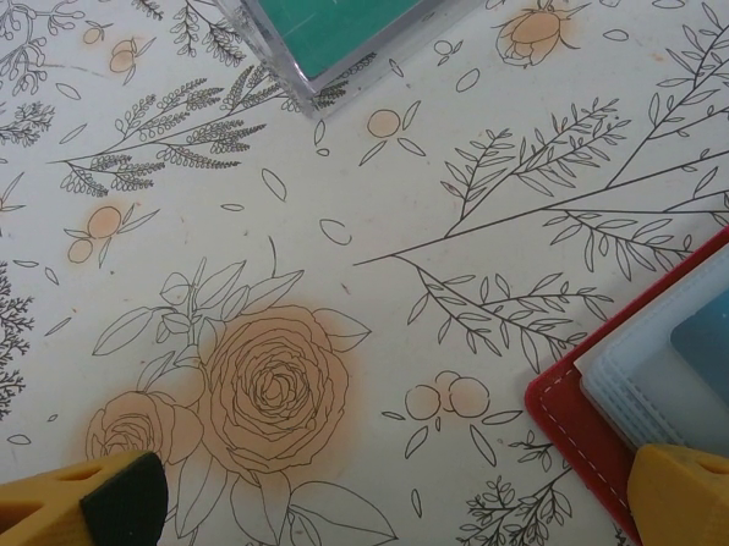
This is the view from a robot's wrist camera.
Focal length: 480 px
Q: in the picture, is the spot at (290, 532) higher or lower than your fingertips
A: In the picture, the spot at (290, 532) appears lower than the fingertips.
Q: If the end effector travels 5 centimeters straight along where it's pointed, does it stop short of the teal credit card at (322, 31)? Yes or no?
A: Yes.
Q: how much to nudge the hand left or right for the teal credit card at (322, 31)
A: Roughly 2.0 centimeters left.
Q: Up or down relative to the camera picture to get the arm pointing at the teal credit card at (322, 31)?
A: Up, in the camera frame.
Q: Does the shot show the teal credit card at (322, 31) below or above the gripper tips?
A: The teal credit card at (322, 31) appears above the gripper tips in the shot.
